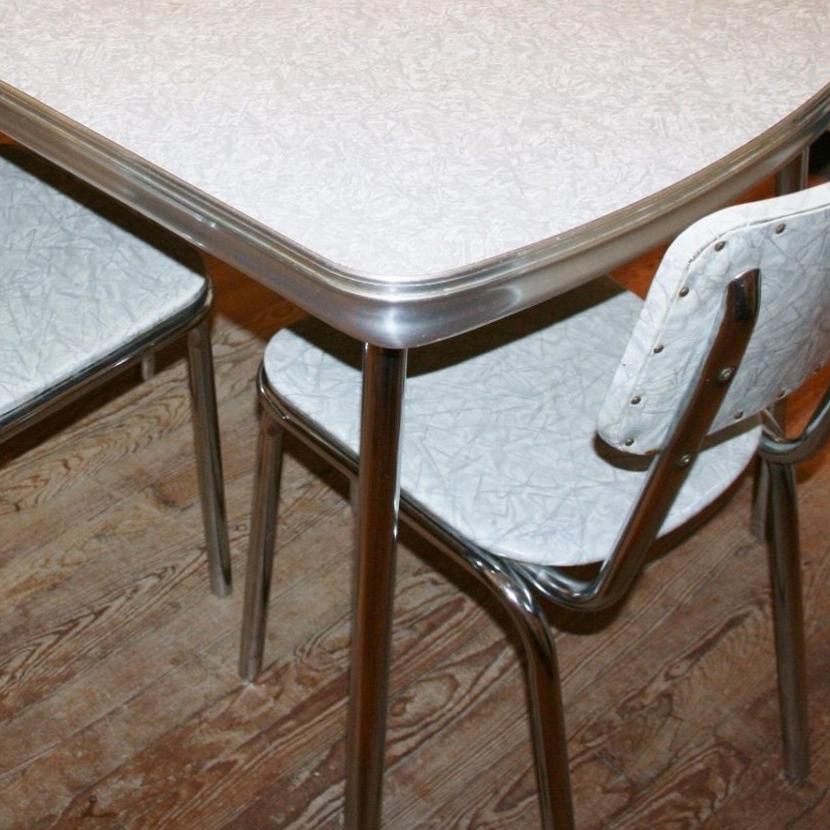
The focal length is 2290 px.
In this image, the depth of the chair seat cushion located at [508, 424] is roughly 2.03 metres.
Of the two, the chair backrest located at [800, 282] and the spot at [335, 526], the one nearest the camera is the chair backrest located at [800, 282].
The formica kitchen table located at [292, 24] lies at roughly 2.03 metres from the camera.
Of the spot at [594, 201] and the spot at [117, 509], the camera is farther from the spot at [117, 509].
Measured from the camera, the spot at [70, 49] is 1.99 metres away.
The Euclidean distance from the spot at [594, 201] to the formica kitchen table located at [292, 24] measures 0.37 metres.
The chair backrest located at [800, 282] lies at a distance from the spot at [117, 509] of about 1.06 metres.
